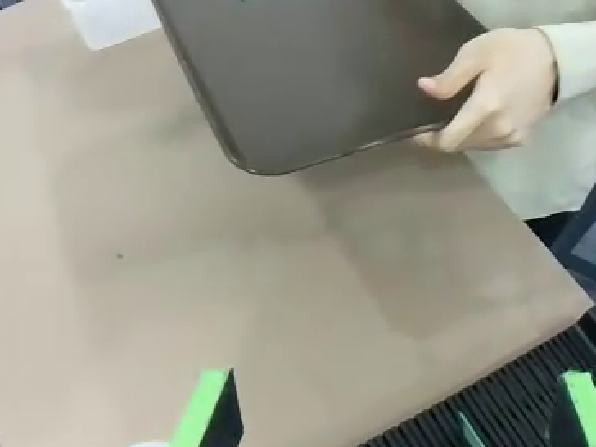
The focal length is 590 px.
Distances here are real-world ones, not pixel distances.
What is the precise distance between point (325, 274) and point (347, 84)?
19.7 centimetres

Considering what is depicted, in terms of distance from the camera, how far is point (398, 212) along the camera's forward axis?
63.4 cm

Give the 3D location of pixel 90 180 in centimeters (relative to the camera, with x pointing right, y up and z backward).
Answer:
(-25.1, 5.0, -67.8)

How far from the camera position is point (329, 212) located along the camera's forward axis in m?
0.637

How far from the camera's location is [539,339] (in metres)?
0.533

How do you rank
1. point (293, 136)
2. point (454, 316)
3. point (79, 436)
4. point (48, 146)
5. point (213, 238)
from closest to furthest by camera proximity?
point (293, 136) < point (79, 436) < point (454, 316) < point (213, 238) < point (48, 146)

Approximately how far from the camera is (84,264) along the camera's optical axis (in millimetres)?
608

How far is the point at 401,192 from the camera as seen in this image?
25.61 inches

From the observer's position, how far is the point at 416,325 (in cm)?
55.2

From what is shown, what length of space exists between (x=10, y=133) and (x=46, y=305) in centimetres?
28.8

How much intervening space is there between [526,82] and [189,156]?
41.1cm

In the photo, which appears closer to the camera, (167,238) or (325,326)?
(325,326)

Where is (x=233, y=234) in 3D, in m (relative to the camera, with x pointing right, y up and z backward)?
(-0.069, -0.012, -0.623)

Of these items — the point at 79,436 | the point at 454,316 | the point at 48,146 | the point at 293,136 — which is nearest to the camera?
the point at 293,136

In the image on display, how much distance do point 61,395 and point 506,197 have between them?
0.566 metres

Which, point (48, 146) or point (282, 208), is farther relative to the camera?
point (48, 146)

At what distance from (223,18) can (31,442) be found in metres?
0.444

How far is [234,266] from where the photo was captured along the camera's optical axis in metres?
0.601

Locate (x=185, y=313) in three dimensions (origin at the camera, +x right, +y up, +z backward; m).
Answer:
(-0.112, -0.088, -0.570)

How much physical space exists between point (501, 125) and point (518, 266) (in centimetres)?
21.3

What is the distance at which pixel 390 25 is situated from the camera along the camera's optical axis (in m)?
0.553

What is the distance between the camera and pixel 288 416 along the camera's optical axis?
0.505 m

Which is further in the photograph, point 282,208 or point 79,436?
point 282,208
